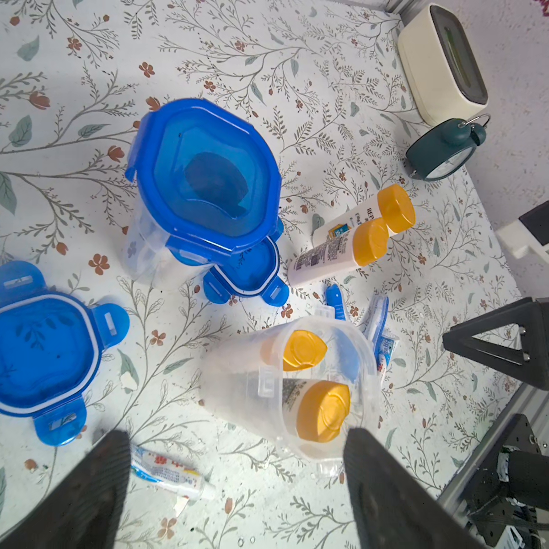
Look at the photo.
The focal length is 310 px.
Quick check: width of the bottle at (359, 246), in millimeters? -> 34 millimeters
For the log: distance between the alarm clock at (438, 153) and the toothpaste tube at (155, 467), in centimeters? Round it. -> 55 centimeters
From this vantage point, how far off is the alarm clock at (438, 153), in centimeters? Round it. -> 48 centimeters
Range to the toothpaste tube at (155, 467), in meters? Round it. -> 0.24 meters
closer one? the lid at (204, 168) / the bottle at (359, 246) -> the lid
